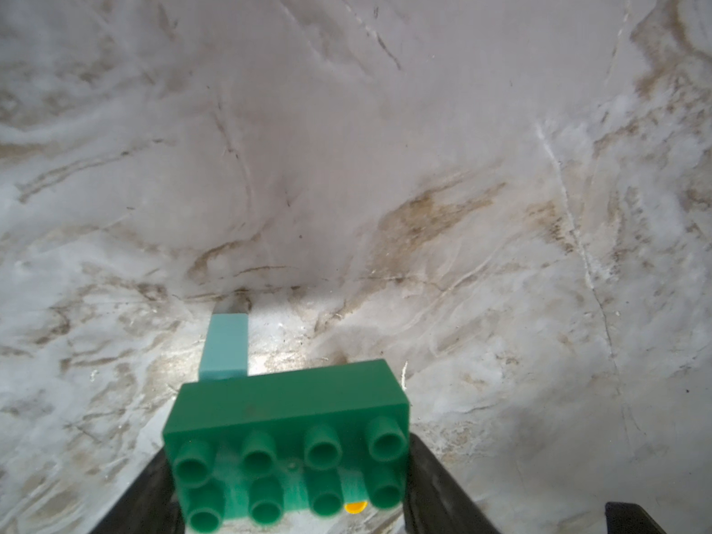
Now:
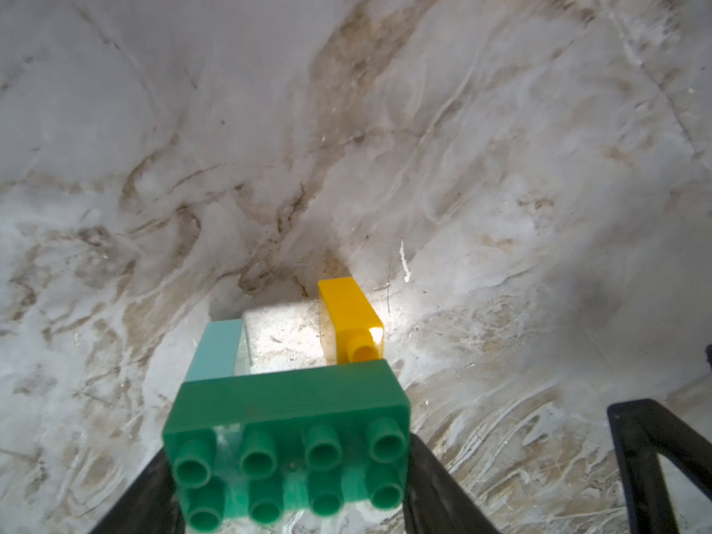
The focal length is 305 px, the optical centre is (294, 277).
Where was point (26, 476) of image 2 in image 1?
out of view
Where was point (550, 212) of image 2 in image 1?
[515, 368]
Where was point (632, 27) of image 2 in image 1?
[593, 264]
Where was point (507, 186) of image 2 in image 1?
[491, 343]
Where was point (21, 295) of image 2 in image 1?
[54, 323]
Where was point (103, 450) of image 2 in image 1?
[71, 485]
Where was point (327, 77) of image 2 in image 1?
[390, 231]
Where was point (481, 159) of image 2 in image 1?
[479, 319]
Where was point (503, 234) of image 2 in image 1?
[479, 376]
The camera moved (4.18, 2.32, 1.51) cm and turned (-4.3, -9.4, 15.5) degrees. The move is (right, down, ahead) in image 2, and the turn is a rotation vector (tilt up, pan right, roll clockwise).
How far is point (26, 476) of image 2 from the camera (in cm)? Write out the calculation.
Same point in image 1: out of view, so can't triangulate
Depth ≈ 15.7 cm
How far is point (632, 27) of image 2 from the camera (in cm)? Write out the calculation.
Same point in image 1: (593, 264)
Lens distortion: small, but non-square pixels can throw off triangulation
Depth ≈ 10.6 cm
